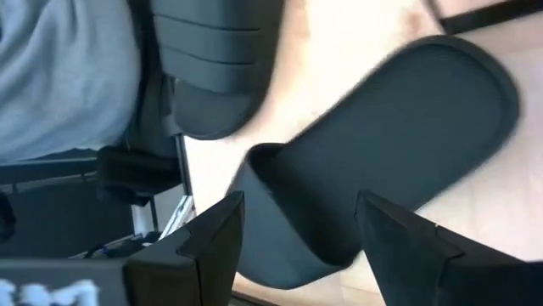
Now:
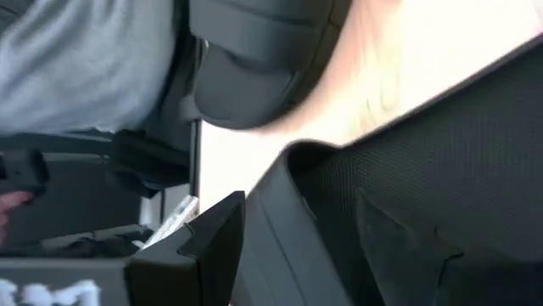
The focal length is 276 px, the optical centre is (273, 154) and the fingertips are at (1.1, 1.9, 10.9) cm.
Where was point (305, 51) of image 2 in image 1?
[250, 80]
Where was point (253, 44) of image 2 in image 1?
[212, 80]
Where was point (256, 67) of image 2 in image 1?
[218, 94]
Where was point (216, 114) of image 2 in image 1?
[195, 130]
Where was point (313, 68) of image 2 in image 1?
[259, 89]
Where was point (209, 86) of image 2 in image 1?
[186, 110]
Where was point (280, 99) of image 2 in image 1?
[240, 115]
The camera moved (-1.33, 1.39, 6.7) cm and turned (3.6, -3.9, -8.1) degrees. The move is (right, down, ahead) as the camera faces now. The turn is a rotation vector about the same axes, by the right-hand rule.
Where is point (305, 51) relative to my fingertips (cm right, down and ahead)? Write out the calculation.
Match in image 1: (250, 80)
Lens distortion: small
With the camera's turn undone = (250, 80) rotated by (-3.6, 3.9, 8.1) degrees = (278, 97)
Disparity in y = 97 - 51 = 46 px
Pixels from centre = 97 - 154 = -57 px
Depth = (focal length * move down - pixels from centre * move ahead) / disparity = (276 * 1.39 - (-57) * 6.7) / 46 = (383.64 - (-381.9)) / 46 = 765.54 / 46 = 16.6 cm
Right of the camera = (x - centre x) * depth / focal length = (305 - 273) * 16.6 / 276 = 1.9 cm
Down from the camera = (y - centre y) * depth / focal length = (51 - 154) * 16.6 / 276 = -6.2 cm
Offset = (right, down, depth) - fingertips = (1.9, -6.2, 16.6) - (1.1, 1.9, 10.9) = (0.8, -8.1, 5.7) cm
Between the fingers? no
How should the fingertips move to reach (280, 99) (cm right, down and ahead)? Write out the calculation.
Match in image 1: (240, 115)
Lens distortion: small
With the camera's turn undone = (240, 115) rotated by (-3.6, 3.9, 8.1) degrees = (264, 130)
Disparity in y = 130 - 99 = 31 px
Pixels from centre = 130 - 154 = -24 px
Depth = (focal length * move down - pixels from centre * move ahead) / disparity = (276 * 1.39 - (-24) * 6.7) / 31 = (383.64 - (-160.8)) / 31 = 544.44 / 31 = 17.6 cm
Right of the camera = (x - centre x) * depth / focal length = (280 - 273) * 17.6 / 276 = 0.4 cm
Down from the camera = (y - centre y) * depth / focal length = (99 - 154) * 17.6 / 276 = -3.5 cm
Offset = (right, down, depth) - fingertips = (0.4, -3.5, 17.6) - (1.1, 1.9, 10.9) = (-0.7, -5.4, 6.7) cm
Between the fingers? no
